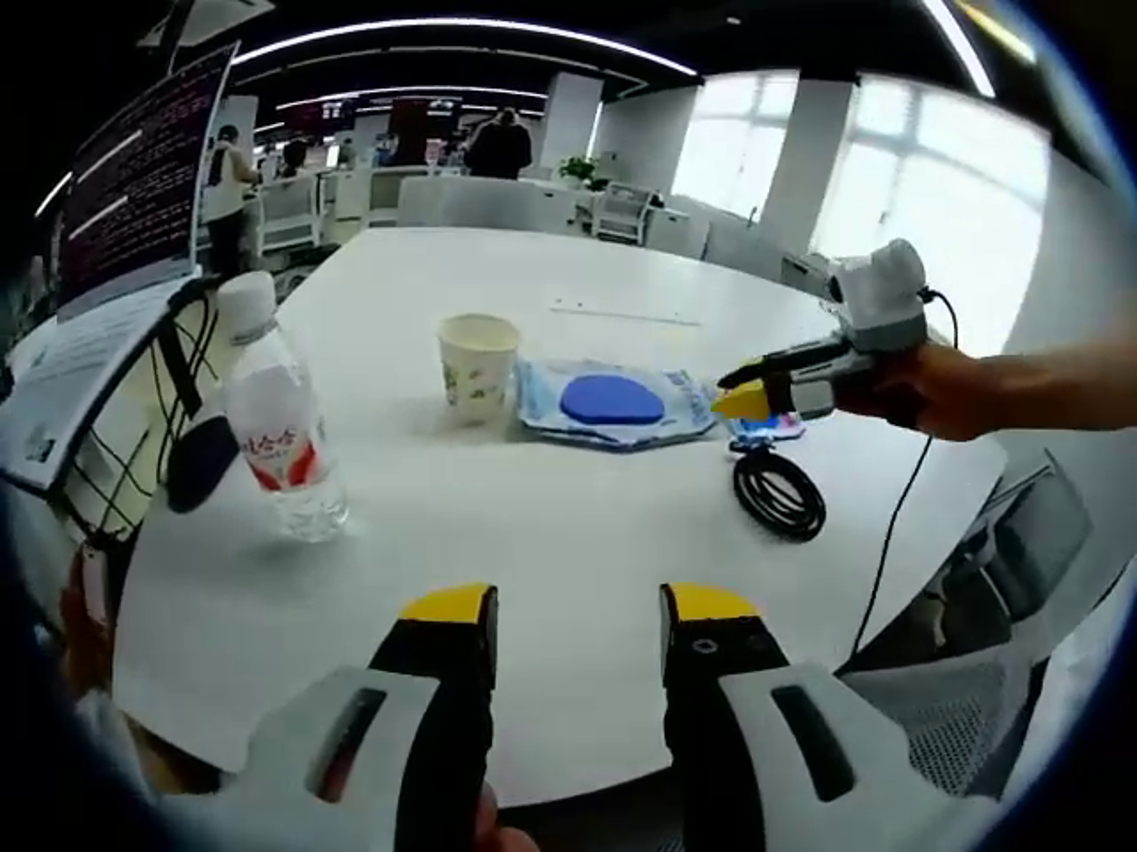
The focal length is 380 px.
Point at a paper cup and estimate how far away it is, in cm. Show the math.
Position in the image: (475, 336)
Edges: (479, 315), (479, 421)
Apparent size = 421 − 315 = 106 px
Actual size ≈ 9.5 cm
Distance from the camera = focal length × actual size ÷ apparent size = 380 × 9.5 ÷ 106 = 34.1 cm
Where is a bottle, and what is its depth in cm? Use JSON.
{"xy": [270, 398], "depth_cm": 13.1}
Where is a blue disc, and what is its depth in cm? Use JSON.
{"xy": [597, 400], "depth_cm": 37.5}
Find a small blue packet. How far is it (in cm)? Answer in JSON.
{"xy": [677, 400], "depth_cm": 40.2}
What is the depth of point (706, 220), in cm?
343.4
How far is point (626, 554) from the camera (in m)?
0.26
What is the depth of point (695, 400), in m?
0.40
